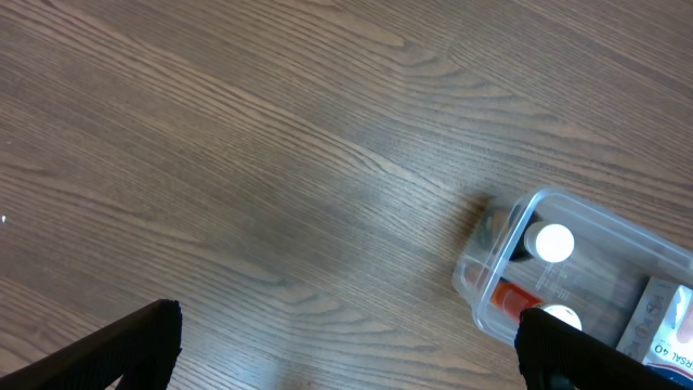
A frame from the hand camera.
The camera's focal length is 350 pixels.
to reach the white cap located at (549, 239) do the jaws go right?
yes
From the tips of the fingers, how far forward along the approach axis is the white cap located at (549, 239)?
6.0 in
